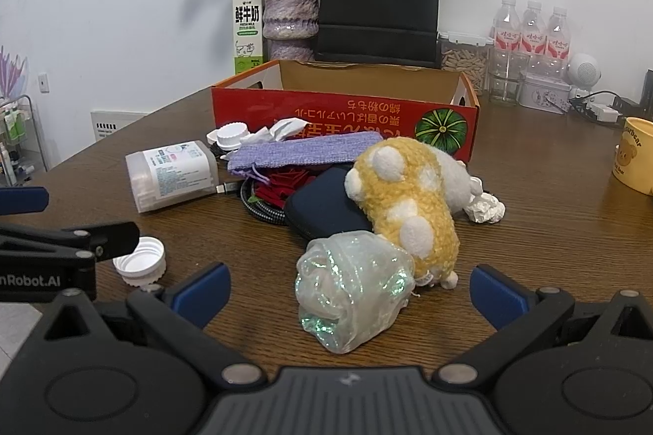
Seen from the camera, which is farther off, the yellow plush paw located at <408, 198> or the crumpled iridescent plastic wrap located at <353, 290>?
yellow plush paw
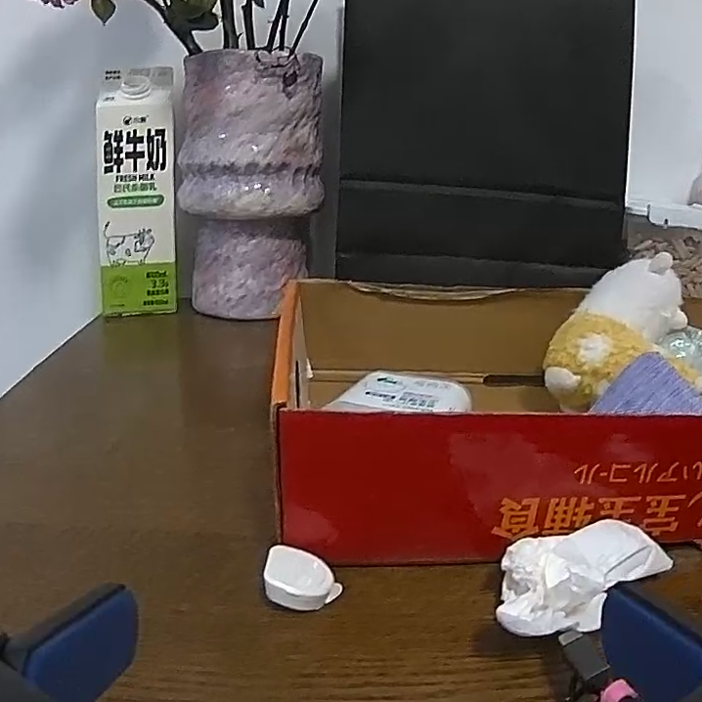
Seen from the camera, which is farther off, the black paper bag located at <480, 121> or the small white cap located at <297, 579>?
black paper bag
